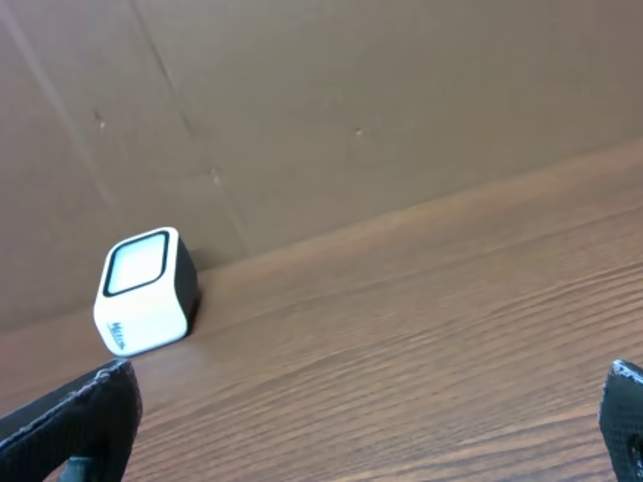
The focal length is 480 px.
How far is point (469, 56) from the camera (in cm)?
56.9
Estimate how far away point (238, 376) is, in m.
0.423
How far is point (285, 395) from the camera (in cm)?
38.3
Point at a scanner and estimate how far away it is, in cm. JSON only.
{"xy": [145, 289], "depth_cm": 49.8}
